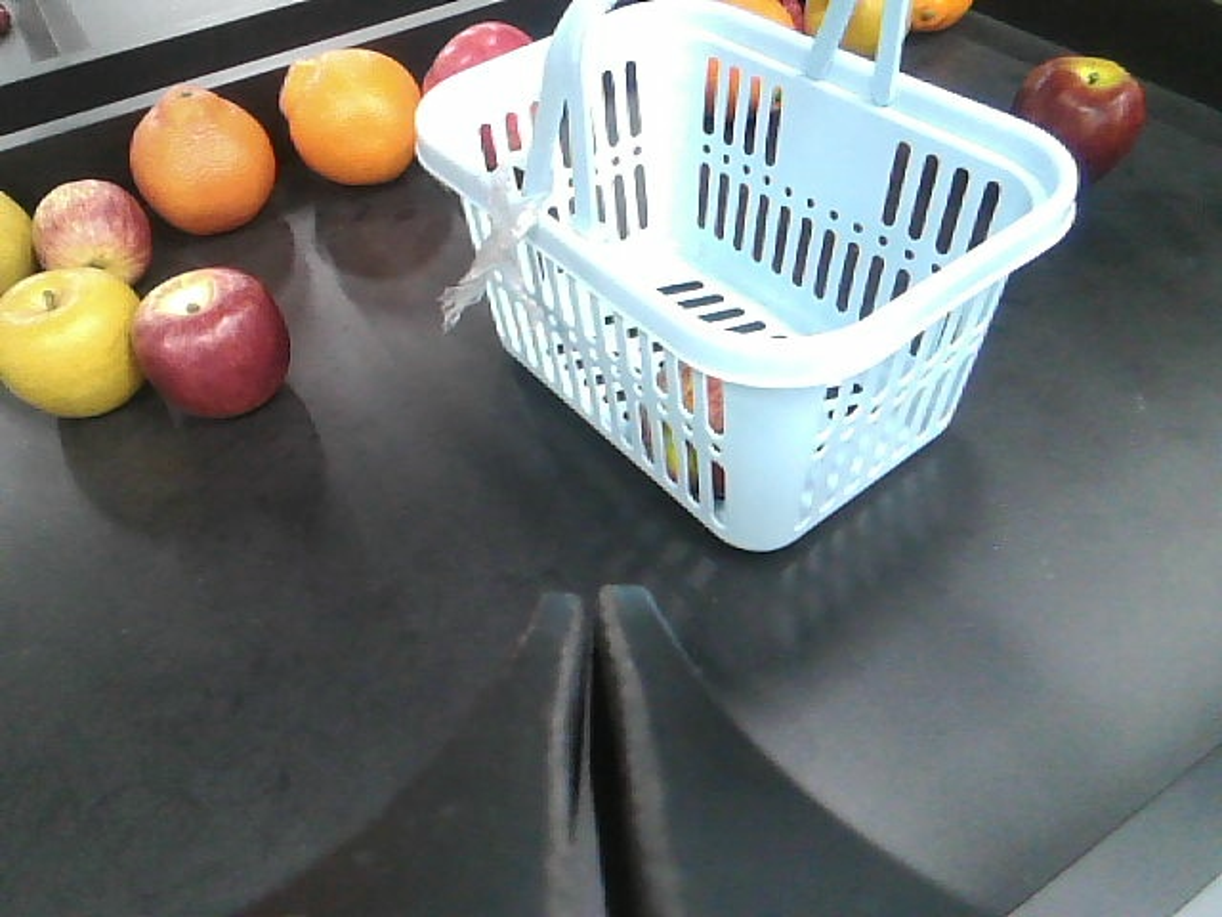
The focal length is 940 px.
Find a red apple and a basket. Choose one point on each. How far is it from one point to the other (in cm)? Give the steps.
Red apple: at (1083, 100), depth ≈ 57.7 cm
Basket: at (749, 237), depth ≈ 56.2 cm
Gap in the image plane ≈ 22.3 cm
Depth gap = 57.7 − 56.2 = 1.5 cm
Total distance = √(gap in the image plane² + depth gap²) = √(22.3² + 1.5²) = 22.4 cm
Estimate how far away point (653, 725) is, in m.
0.083
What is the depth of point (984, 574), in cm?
42.8
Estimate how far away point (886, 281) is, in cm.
49.0
